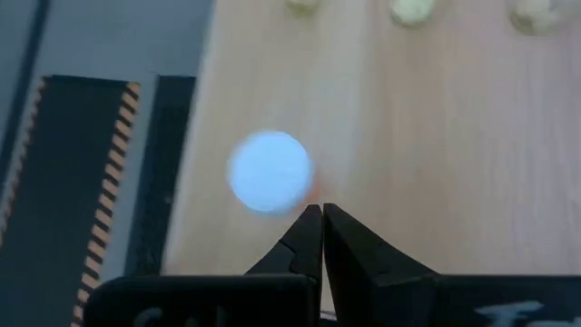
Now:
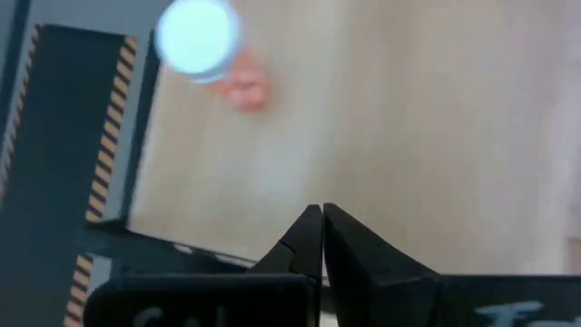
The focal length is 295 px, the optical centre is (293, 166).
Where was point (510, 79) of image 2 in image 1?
[537, 109]
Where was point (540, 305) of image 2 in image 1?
on the gripper
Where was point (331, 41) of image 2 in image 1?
[360, 81]
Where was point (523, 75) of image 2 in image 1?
[549, 105]
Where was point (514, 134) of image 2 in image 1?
[549, 161]
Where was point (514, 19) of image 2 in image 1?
[532, 54]
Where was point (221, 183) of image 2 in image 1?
[258, 224]
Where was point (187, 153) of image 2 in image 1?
[222, 195]
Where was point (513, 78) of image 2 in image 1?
[539, 108]
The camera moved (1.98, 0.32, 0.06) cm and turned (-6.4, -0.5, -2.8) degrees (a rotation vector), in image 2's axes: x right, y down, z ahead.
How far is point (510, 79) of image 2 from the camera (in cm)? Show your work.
Same point in image 1: (537, 109)
Lens distortion: small
Without the rotation = (537, 109) rotated by (6.4, 0.5, 2.8) degrees = (551, 86)
Disparity in x = 551 - 510 = 41 px
Pixels from centre = 551 - 293 = 258 px
Depth = (focal length · move right - pixels from centre · move ahead) / disparity = (295 · 1.98 - 258 · 0.06) / 41 = (584.1 - 15.48) / 41 = 568.62 / 41 = 13.9 cm
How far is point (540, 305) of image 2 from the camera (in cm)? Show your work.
Same point in image 1: it moves with the camera, so can't triangulate
Depth by eye ≈ 3.6 cm
